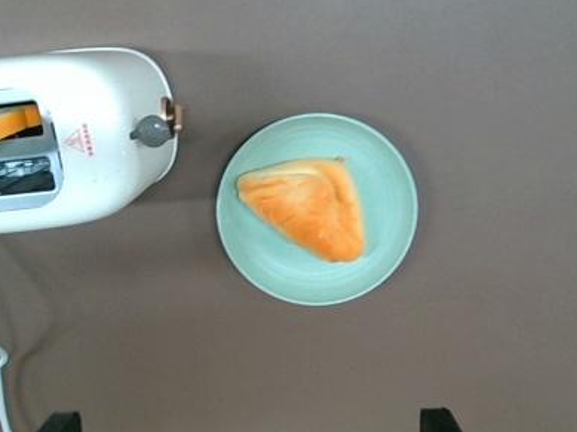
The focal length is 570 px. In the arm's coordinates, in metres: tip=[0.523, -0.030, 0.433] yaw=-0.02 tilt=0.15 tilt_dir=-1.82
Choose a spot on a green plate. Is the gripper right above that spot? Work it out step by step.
Green plate: at (390, 247)
Going straight down, the gripper lands at: (299, 144)
Gap right in the image ≈ 0.092 m
Gap up in the image ≈ -0.107 m
Image right, in the arm's axes = (cos(yaw), sin(yaw)) = (cos(-0.02), sin(-0.02)) = (1.000, -0.020)
Image up, in the arm's axes = (-sin(yaw), cos(yaw)) = (0.020, 1.000)
Move = gap right × image right + gap up × image up = 0.092 × (1.000, -0.020) + (-0.107) × (0.020, 1.000) = (0.090, -0.109) m
New position = tip + move = (0.523, -0.030) + (0.090, -0.109) = (0.613, -0.139) m
Distance to move = √(0.090² + (-0.109)²) = 0.141 m
Lined up (within 0.02 m)? 0.141 ≥ 0.02, so no
